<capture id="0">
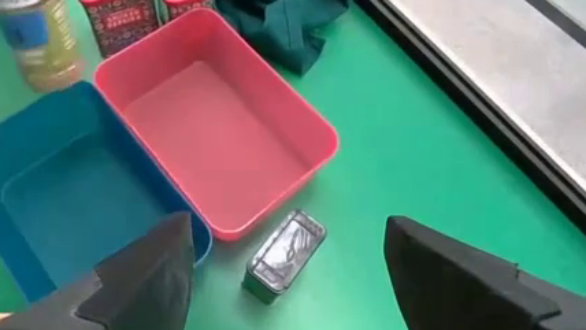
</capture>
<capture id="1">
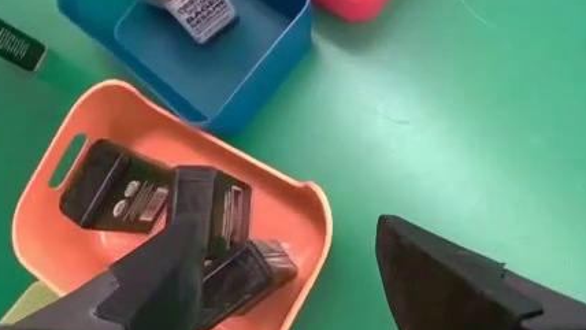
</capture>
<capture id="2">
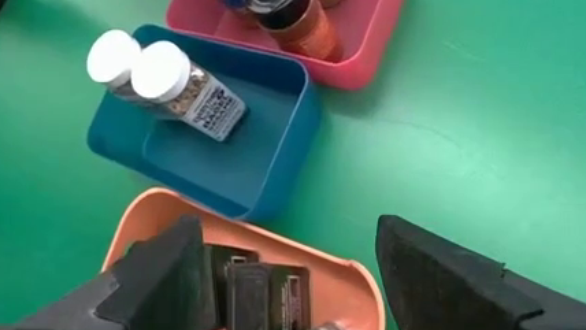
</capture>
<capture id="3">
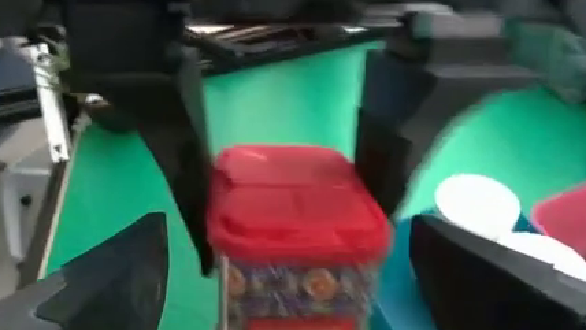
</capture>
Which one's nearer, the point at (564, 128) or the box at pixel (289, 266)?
the box at pixel (289, 266)

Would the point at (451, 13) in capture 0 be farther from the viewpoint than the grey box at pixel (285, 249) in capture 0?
yes

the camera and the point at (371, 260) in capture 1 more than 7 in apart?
yes

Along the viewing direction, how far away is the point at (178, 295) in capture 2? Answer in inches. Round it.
3 in

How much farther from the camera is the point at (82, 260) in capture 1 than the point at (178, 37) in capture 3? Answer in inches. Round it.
9 in

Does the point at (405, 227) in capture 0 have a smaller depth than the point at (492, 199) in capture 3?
yes

